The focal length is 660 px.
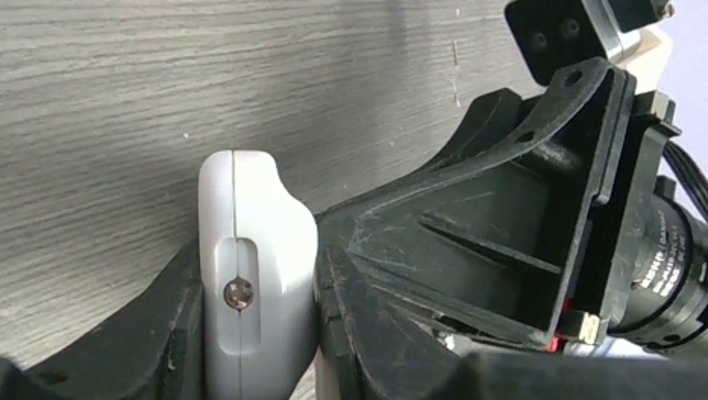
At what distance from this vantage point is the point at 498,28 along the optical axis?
43.4 centimetres

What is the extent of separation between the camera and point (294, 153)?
0.266 metres

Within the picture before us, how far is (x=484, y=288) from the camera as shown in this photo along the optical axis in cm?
21.6

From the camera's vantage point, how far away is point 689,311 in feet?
0.833

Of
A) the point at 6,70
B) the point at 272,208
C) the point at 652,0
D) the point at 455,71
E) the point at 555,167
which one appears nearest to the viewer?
the point at 272,208

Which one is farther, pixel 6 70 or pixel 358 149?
pixel 358 149

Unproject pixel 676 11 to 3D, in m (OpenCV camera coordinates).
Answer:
(0.314, -0.186, 0.677)

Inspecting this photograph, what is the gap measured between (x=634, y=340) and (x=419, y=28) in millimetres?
180

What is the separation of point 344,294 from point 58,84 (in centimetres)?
11.4

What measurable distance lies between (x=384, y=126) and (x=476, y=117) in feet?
0.205

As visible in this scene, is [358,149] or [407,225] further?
[358,149]

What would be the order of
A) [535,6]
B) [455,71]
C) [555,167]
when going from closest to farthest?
[555,167]
[535,6]
[455,71]

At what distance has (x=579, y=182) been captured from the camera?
0.734 feet

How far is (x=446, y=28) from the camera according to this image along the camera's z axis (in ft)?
1.225

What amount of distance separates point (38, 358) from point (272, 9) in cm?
14.9

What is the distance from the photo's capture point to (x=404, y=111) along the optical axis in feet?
1.111

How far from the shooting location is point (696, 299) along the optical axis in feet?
0.831

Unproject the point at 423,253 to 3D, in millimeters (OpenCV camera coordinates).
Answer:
(21, 17, 210)

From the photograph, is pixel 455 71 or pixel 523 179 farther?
pixel 455 71

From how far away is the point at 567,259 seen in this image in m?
0.216

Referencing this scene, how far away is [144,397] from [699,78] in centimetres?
73.0

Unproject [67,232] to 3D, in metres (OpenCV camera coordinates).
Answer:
(-0.083, 0.009, 0.180)

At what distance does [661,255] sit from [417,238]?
3.71 inches
